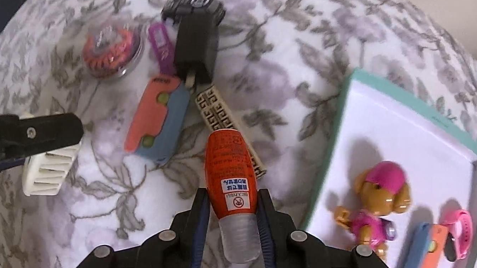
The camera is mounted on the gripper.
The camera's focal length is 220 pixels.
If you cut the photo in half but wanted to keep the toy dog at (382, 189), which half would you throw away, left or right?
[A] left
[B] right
A

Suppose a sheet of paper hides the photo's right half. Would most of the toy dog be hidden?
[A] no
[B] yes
B

